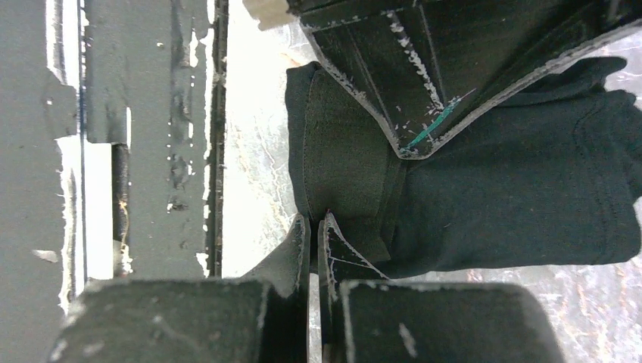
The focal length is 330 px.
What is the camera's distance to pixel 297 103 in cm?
13.3

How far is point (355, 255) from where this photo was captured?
9.4 cm

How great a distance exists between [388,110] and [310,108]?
0.034m

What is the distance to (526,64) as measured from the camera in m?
0.079

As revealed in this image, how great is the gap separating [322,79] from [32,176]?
14.5 cm

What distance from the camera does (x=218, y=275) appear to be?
17.1 centimetres

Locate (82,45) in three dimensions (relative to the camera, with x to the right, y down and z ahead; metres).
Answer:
(-0.111, -0.064, 0.152)

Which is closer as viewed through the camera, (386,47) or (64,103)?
(386,47)

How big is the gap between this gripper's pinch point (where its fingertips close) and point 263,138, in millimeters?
50

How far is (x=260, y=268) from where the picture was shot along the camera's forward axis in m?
0.085

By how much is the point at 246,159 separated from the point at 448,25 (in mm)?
114

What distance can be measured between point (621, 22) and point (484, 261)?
130mm

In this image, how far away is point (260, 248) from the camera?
0.564 ft

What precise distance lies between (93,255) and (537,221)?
221mm

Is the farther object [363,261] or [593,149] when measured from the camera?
[593,149]

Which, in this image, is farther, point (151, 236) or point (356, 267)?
point (151, 236)

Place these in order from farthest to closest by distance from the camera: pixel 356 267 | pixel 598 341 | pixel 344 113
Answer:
1. pixel 598 341
2. pixel 344 113
3. pixel 356 267

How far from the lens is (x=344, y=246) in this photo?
103 mm

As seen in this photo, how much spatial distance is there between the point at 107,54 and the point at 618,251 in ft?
0.862

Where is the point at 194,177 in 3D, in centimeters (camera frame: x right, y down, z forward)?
(-6.3, -0.3, 16.5)

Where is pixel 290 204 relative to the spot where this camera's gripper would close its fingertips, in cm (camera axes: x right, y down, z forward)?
(-1.4, -0.5, 2.1)

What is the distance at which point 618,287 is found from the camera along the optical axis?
19.2cm

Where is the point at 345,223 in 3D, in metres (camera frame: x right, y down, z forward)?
(0.012, 0.018, 0.147)

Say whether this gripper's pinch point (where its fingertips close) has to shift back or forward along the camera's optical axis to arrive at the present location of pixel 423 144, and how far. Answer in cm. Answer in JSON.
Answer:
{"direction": "back", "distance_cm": 2.4}

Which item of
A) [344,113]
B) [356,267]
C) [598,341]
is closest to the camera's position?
[356,267]

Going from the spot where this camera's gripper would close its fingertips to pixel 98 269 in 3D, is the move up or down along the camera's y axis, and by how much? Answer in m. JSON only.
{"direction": "down", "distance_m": 0.027}

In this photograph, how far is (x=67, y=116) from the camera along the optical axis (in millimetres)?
154
